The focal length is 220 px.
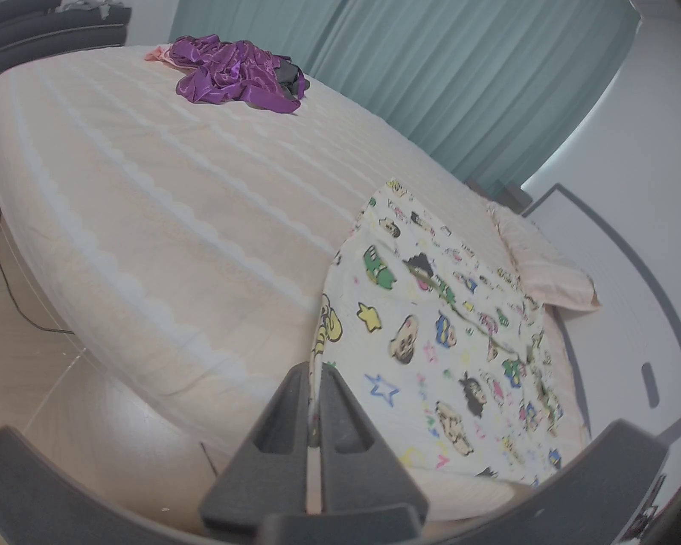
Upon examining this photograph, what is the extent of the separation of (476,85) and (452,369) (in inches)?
67.45

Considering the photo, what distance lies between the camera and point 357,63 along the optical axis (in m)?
1.09

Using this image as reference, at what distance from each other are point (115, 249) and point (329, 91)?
1.24 meters

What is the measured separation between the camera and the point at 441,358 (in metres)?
0.21

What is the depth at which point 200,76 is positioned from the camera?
0.846 ft

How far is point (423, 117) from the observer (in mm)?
1258

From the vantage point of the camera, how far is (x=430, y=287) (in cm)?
26.4

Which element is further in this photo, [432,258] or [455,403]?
[432,258]

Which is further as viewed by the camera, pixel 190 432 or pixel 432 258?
pixel 432 258

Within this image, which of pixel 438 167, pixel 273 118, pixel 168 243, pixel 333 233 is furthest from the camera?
pixel 438 167

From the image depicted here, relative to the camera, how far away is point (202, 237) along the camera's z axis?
0.16 m

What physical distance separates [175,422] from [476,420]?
0.851ft

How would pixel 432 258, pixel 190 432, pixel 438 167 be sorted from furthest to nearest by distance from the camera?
pixel 438 167 → pixel 432 258 → pixel 190 432

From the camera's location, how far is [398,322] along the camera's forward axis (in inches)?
7.67

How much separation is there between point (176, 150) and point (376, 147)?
55.8 centimetres

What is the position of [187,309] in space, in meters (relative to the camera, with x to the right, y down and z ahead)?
(-0.100, 0.027, 0.126)

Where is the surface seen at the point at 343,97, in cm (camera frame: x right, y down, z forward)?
(4.3, -94.7, 99.8)

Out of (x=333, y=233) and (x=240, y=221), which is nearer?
(x=240, y=221)

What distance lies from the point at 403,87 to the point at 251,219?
158.3cm

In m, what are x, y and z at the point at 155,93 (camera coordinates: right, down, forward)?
(-0.313, -0.308, 0.225)

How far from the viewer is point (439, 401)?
6.91 inches

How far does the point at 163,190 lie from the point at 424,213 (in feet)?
1.41

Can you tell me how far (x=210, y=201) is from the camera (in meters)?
0.18
